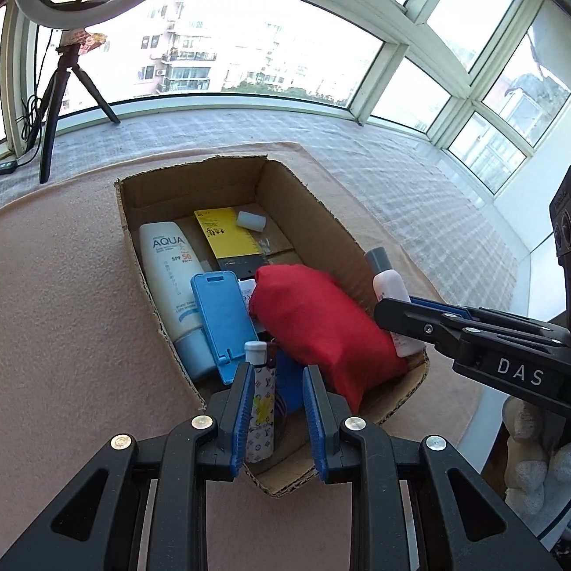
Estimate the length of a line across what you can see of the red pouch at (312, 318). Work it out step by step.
Real size ≈ 12.1 cm
Edge pixels: (260, 267), (379, 384)
Apparent size = √((379 - 260)² + (384 - 267)²) = 167 px
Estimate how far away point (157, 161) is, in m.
0.320
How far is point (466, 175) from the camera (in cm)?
99.7
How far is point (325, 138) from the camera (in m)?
0.548
